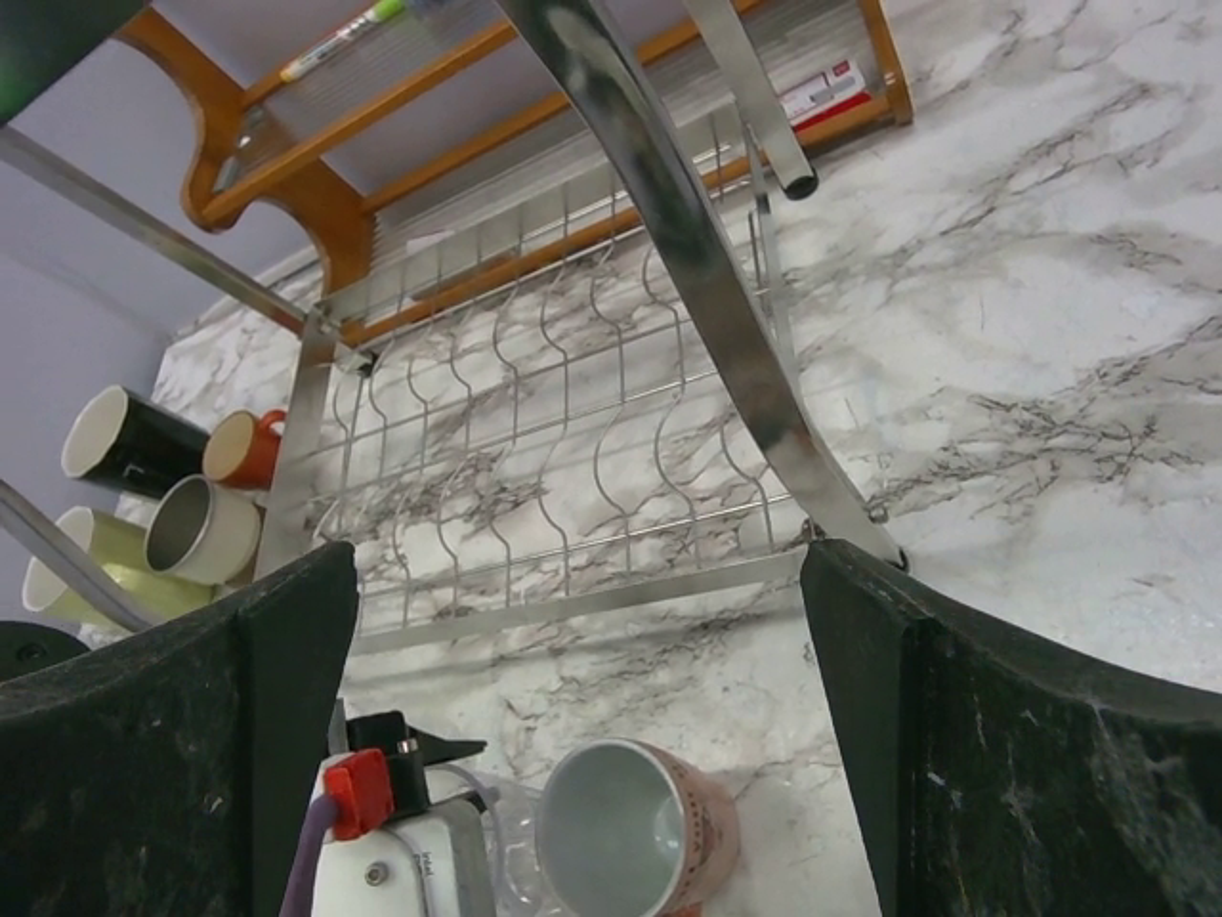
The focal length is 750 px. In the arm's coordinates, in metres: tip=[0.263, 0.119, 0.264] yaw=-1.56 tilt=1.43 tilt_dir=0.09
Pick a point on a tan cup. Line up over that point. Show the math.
Tan cup: pixel (638, 831)
Spot straight below the gripper: (878, 740)
Gap right in the picture: about -0.109 m
Gap up in the picture: about -0.033 m
Picture right, in the arm's axes = (cos(yaw), sin(yaw)) = (cos(-1.56), sin(-1.56)) = (0.011, -1.000)
Picture up, in the arm's axes = (-sin(yaw), cos(yaw)) = (1.000, 0.011)
Move = gap right * picture right + gap up * picture up = -0.109 * (0.011, -1.000) + (-0.033) * (1.000, 0.011) = (-0.034, 0.109) m
Target = tip + move = (0.263, 0.119) + (-0.034, 0.109) = (0.229, 0.228) m
Length of the move = sqrt((-0.034)^2 + 0.109^2) = 0.114 m
Lined up before moving (within 0.02 m)? 0.114 >= 0.02, so no
